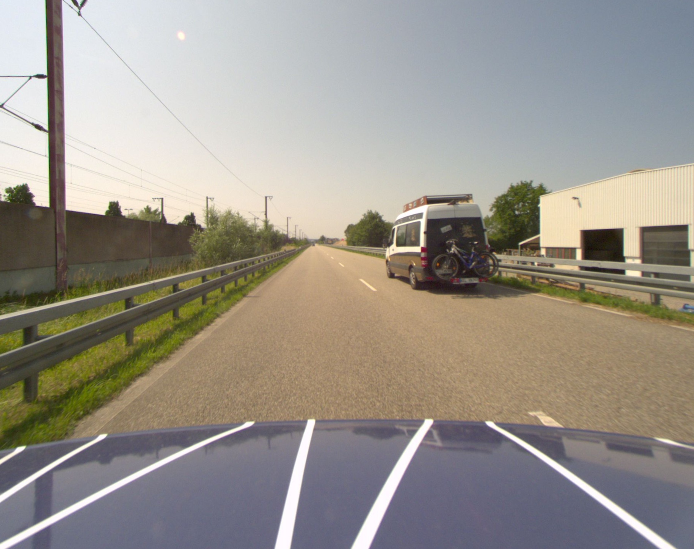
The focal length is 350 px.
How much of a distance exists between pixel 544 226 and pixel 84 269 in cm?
4393

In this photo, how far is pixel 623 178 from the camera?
106ft

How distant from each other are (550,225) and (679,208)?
508 inches

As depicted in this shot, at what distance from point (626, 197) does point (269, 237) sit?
41484 millimetres

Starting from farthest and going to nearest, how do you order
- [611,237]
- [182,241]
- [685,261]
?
[611,237], [685,261], [182,241]

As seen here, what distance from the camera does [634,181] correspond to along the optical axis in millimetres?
31385

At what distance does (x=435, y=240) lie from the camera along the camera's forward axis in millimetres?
8950

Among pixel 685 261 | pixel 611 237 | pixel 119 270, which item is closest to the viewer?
pixel 119 270

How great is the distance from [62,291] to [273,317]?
33.8 feet

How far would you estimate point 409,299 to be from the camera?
9.91m

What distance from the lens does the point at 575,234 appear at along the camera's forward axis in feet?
124

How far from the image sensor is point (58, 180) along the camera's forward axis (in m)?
12.0

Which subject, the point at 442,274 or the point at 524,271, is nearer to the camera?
the point at 524,271

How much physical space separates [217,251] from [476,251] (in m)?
17.4

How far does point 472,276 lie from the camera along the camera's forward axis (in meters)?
8.09

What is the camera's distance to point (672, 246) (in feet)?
105

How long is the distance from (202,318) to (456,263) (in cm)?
593

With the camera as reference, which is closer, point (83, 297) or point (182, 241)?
point (83, 297)

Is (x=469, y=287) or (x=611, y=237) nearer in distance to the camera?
(x=469, y=287)

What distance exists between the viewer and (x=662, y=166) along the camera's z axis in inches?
1146

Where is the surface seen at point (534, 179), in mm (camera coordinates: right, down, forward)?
(38575, -20043, 75829)

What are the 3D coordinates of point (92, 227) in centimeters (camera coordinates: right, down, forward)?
(-1135, -206, 1426)

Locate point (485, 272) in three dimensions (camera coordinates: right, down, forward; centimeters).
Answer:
(299, -6, 801)
